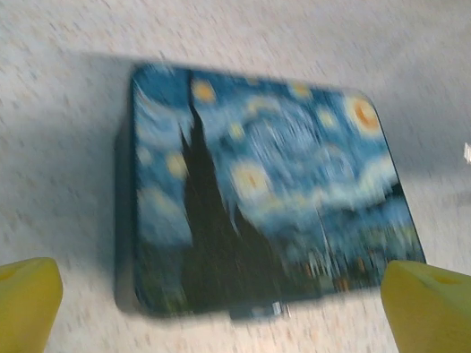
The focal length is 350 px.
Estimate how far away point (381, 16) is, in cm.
46.3
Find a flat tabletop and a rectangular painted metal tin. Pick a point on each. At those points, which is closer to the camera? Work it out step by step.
Flat tabletop: at (37, 42), depth ≈ 24.8 cm
Rectangular painted metal tin: at (261, 202), depth ≈ 17.8 cm
Comparison: 17.8 < 24.8
Answer: rectangular painted metal tin
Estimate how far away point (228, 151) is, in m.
0.18
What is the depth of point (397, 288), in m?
0.09
